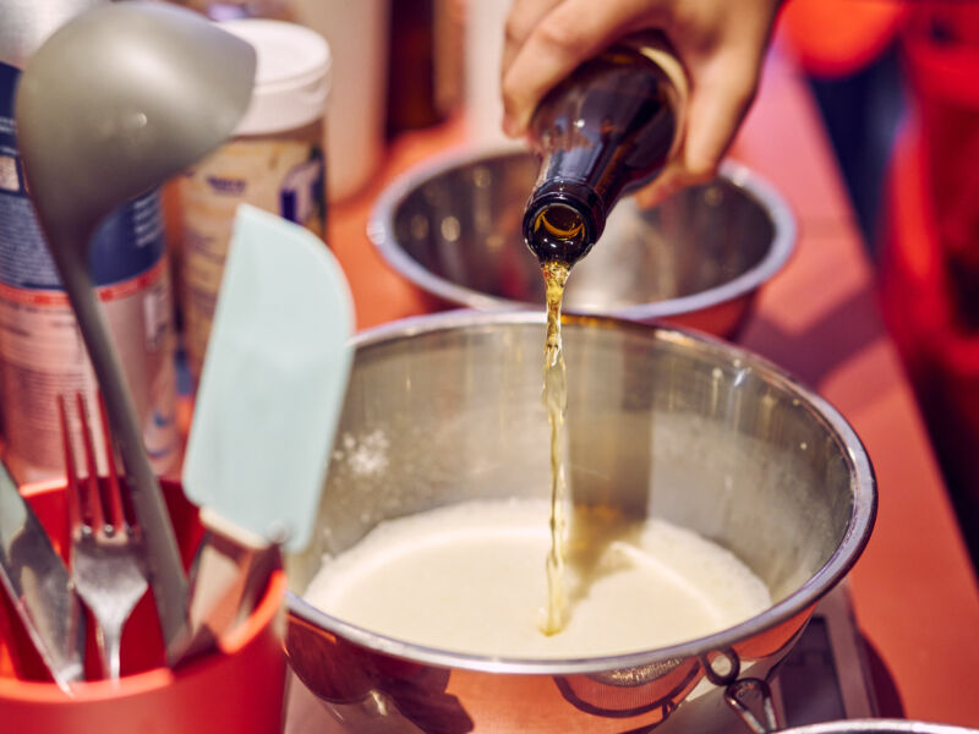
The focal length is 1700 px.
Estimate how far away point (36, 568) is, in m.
0.556
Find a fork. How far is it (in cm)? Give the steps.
Location: (102, 540)
Endpoints: (80, 393), (119, 674)
Size in the image = √((119 − 80)² + (674 − 393)²) = 284 px
Physical size ≈ 9.5 cm
Depth = focal length × physical size / size in the image = 1700 × 9.5 / 284 = 56.9 cm
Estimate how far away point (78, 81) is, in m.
0.489
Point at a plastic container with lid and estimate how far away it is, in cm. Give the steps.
Location: (256, 165)
Endpoints: (190, 368), (312, 31)
Size in the image = √((312 − 190)² + (368 − 31)²) = 358 px
Physical size ≈ 16.4 cm
Depth = focal length × physical size / size in the image = 1700 × 16.4 / 358 = 77.9 cm
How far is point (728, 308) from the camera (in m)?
0.825
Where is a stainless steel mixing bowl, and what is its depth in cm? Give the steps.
Location: (622, 267)
Endpoints: (372, 226), (783, 259)
Size in the image = √((783 − 372)² + (259 − 226)²) = 412 px
Physical size ≈ 23.9 cm
Depth = focal length × physical size / size in the image = 1700 × 23.9 / 412 = 98.6 cm
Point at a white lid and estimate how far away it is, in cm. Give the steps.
Location: (284, 75)
Endpoints: (278, 21), (289, 129)
Size in the image = √((289 − 278)² + (129 − 21)²) = 109 px
Physical size ≈ 4.9 cm
Depth = focal length × physical size / size in the image = 1700 × 4.9 / 109 = 76.4 cm
